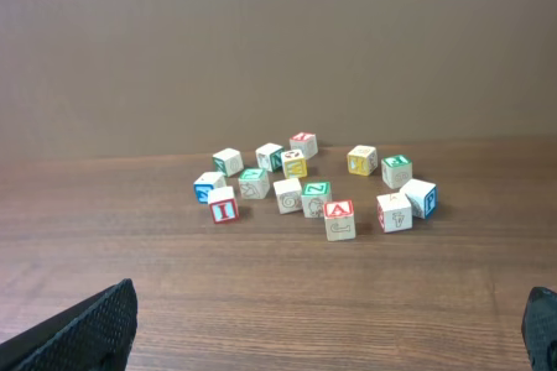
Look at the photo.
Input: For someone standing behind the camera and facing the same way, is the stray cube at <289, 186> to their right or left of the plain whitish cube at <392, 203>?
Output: Left
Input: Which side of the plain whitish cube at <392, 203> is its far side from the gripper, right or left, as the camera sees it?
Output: Right
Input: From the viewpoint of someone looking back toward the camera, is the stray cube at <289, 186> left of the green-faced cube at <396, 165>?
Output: No
